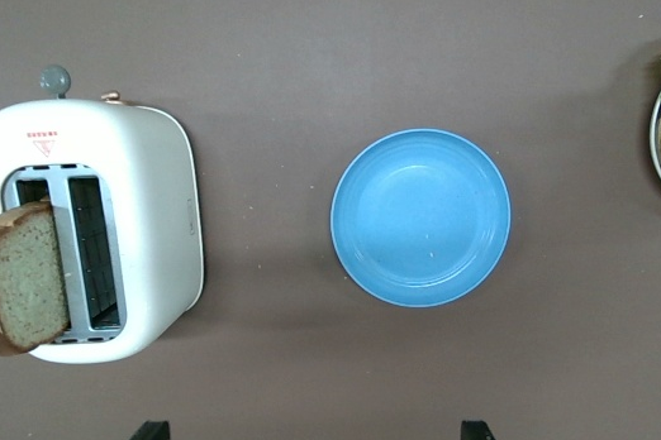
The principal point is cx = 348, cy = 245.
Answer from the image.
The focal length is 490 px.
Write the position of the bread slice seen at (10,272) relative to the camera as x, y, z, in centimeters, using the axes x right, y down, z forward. (-24.4, 2.0, 35.2)
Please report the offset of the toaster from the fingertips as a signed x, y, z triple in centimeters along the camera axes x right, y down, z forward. (-17.8, -12.6, 22.4)
